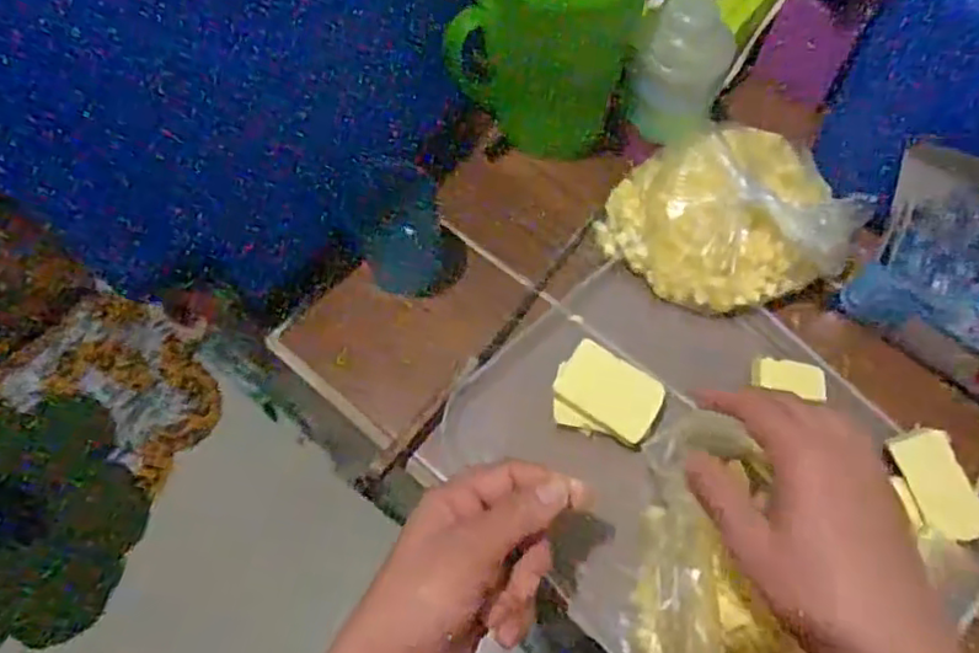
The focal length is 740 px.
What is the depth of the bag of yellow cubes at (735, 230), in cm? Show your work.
Endpoints: (597, 221), (866, 221)
Real size ~ 19.7 cm
Apparent size = 866 - 597 = 269 px
Distance from the camera = focal length * real size / apparent size = 740 * 19.7 / 269 = 54.2 cm
